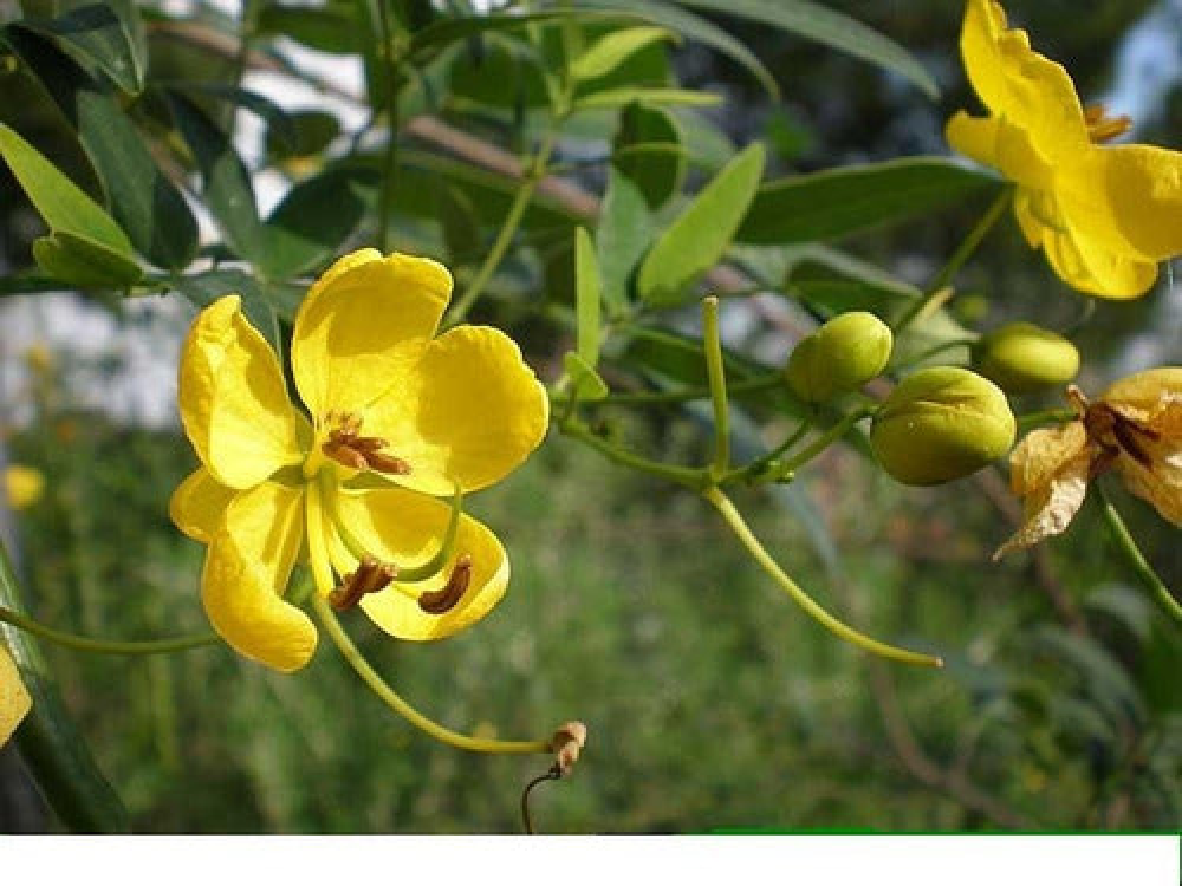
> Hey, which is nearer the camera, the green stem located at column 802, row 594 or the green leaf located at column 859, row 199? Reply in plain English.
Between the green stem located at column 802, row 594 and the green leaf located at column 859, row 199, the one closer to the camera is the green stem.
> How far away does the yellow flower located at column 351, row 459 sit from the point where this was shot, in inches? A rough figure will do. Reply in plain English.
The camera sees the yellow flower located at column 351, row 459 at a depth of 8 in.
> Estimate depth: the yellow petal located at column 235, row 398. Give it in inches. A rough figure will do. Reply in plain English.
The range from the camera to the yellow petal located at column 235, row 398 is 7 in.
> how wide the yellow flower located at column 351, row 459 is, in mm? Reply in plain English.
To grasp the yellow flower located at column 351, row 459, the gripper must open about 32 mm.
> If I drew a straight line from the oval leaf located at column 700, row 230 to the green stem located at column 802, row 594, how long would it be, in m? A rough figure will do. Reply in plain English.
Straight-line distance, the oval leaf located at column 700, row 230 to the green stem located at column 802, row 594: 0.05 m.
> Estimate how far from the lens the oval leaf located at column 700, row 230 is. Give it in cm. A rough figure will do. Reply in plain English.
The distance between the lens and the oval leaf located at column 700, row 230 is 23 cm.
